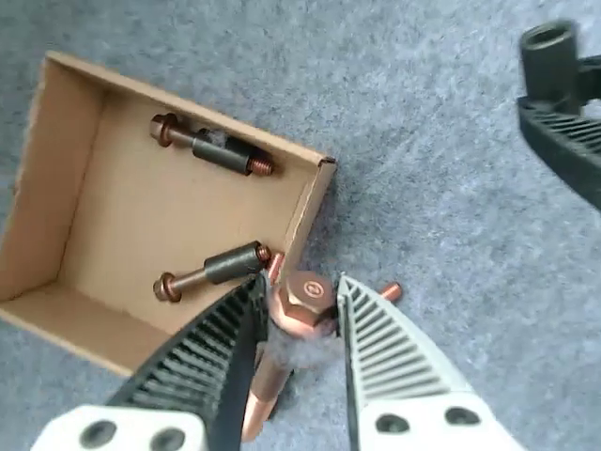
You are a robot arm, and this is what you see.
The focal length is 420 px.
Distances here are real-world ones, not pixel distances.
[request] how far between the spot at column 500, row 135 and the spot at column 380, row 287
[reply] 11 centimetres
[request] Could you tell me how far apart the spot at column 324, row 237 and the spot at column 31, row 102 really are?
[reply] 21 centimetres
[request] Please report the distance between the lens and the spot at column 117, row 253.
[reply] 28 centimetres
